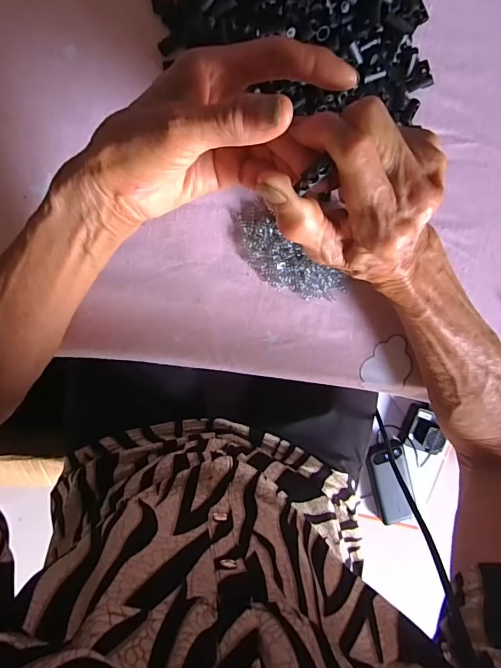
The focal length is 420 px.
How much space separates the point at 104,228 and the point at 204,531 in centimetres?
25.6

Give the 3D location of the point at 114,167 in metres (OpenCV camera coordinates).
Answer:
(-0.071, -0.086, 0.216)

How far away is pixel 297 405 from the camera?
1.640 ft

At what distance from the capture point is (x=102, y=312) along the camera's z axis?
325 mm

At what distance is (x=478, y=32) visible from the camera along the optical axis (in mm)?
328

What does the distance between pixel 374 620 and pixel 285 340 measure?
0.711 feet

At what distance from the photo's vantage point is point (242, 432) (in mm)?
506

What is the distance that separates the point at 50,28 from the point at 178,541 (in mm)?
394

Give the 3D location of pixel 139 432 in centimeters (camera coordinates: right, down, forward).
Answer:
(-12.8, 11.3, 47.8)

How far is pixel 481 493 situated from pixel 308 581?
0.500 ft

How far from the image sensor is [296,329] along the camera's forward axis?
0.345 meters

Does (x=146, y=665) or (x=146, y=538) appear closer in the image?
(x=146, y=665)

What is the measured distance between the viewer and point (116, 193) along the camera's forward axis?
229 millimetres

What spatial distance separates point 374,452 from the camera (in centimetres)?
78.1

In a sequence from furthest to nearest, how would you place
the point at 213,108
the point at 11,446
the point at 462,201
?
the point at 11,446 → the point at 462,201 → the point at 213,108

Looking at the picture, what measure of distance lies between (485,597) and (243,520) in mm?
189

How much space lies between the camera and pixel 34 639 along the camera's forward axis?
229 mm

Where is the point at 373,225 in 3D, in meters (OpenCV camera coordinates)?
(0.059, -0.052, 0.201)

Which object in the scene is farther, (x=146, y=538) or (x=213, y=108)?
(x=146, y=538)

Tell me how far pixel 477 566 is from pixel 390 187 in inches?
10.49

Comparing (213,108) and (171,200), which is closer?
(213,108)

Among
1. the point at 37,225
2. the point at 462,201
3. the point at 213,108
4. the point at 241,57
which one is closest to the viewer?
the point at 213,108

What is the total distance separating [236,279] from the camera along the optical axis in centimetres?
33.3
